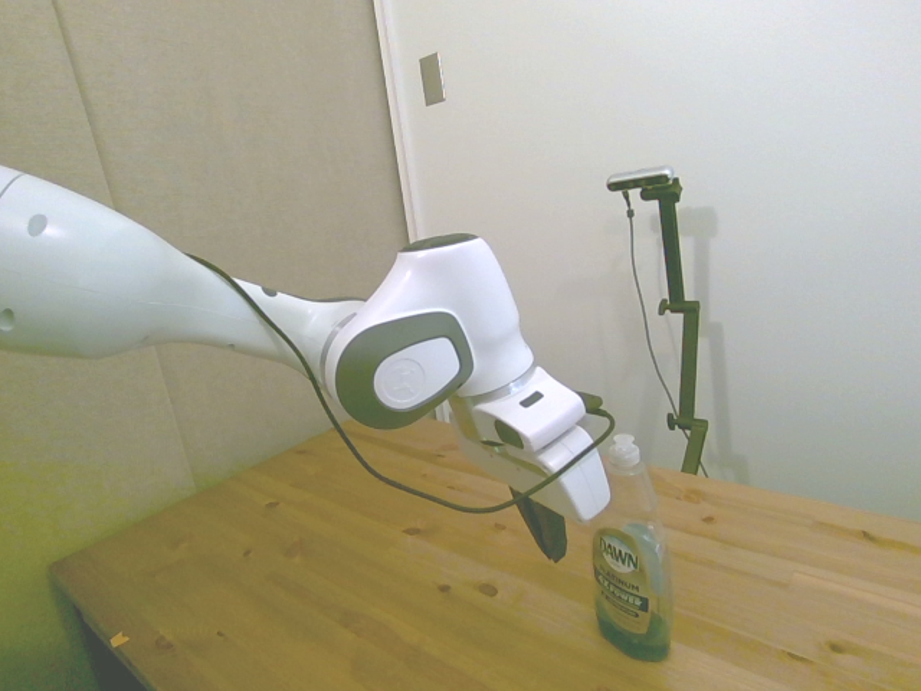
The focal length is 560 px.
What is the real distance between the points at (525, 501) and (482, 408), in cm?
14.0
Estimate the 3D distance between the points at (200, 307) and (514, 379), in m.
0.263
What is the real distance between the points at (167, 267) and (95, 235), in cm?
5.8
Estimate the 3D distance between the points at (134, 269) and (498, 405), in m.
0.284
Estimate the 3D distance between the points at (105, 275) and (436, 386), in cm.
22.9
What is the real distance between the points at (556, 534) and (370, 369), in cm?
27.5
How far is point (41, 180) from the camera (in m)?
0.339
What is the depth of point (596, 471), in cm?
46.3
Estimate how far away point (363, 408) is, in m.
0.424
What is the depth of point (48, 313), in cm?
32.4
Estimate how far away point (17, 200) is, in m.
0.317
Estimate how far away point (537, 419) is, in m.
0.453
